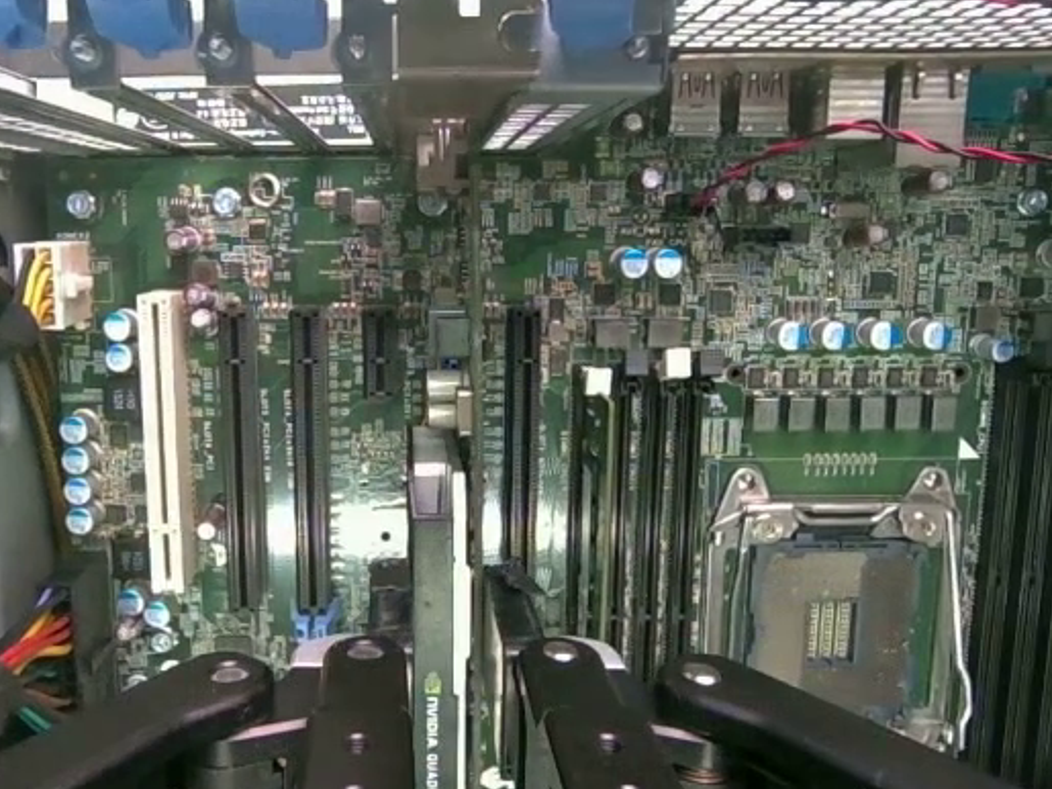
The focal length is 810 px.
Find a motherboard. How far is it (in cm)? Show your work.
Pixel: (705, 420)
Edges: (70, 497), (987, 442)
Apparent size = √((987 − 70)² + (497 − 442)²) = 919 px
Real size ≈ 27.1 cm
Depth = focal length × real size / apparent size = 810 × 27.1 / 919 = 23.9 cm
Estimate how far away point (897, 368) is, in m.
0.231
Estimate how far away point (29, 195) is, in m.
0.230
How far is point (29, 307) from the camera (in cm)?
20.2
